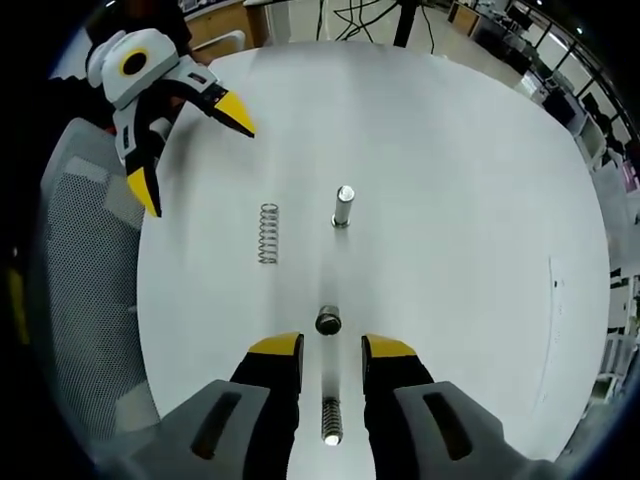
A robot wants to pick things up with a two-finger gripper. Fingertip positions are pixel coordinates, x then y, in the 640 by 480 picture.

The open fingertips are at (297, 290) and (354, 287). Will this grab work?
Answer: No

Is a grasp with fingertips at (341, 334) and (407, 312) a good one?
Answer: No

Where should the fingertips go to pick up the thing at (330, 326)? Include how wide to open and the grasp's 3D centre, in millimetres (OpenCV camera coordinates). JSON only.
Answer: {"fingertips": [[324, 296], [330, 342]], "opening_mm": 35, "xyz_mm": [0, 55, 146]}

